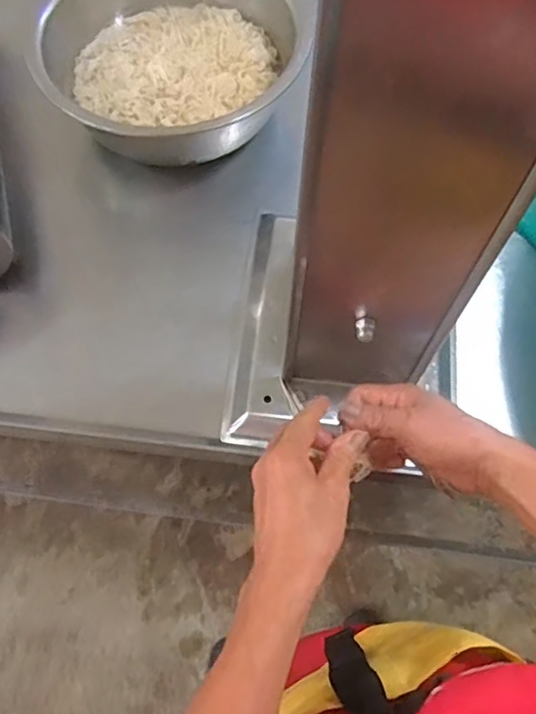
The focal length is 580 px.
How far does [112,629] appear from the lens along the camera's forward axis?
4.080 feet

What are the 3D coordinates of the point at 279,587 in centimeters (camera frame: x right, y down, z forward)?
(0.7, 15.3, 38.5)

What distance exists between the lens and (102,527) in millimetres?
1308

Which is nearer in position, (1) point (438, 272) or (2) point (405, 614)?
(1) point (438, 272)

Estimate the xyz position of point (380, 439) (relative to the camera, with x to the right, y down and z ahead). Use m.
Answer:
(0.094, 0.069, 0.484)

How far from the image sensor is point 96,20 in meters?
0.733

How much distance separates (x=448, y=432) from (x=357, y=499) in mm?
937

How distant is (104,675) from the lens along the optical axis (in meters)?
1.201

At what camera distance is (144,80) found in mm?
750

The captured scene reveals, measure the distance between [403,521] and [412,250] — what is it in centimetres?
89.1

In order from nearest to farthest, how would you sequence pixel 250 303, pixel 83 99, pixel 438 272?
pixel 438 272 → pixel 250 303 → pixel 83 99

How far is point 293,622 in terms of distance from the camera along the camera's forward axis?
0.372m

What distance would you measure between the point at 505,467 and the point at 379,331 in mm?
216

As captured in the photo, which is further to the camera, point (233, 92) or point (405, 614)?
point (405, 614)

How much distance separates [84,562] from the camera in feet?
4.214

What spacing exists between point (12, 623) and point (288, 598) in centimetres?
111.1

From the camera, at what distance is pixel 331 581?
1300 millimetres

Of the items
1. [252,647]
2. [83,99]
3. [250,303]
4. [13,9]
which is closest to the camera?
[252,647]

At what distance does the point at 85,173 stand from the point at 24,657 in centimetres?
100.4

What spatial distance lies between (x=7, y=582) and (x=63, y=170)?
3.044ft

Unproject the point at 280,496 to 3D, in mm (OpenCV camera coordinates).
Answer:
(9, 100, 416)

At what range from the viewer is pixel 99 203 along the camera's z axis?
0.839m

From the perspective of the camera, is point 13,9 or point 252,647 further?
point 13,9
